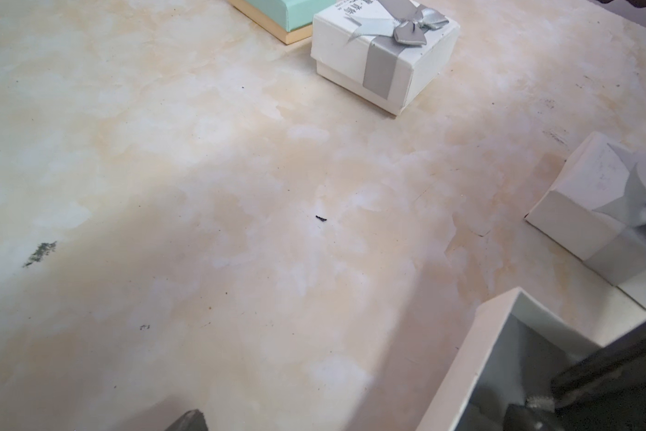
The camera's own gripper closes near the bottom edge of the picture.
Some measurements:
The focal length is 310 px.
How far are the pincers' tips from the bow box at 623,213?
6.5 inches.
How far must the jaws travel forward to reach the level of the white cardboard box at 337,51?
6.9 inches.
Which side of the fingers is the white cardboard box at 337,51 on, and how far over?
0.4 inches left.
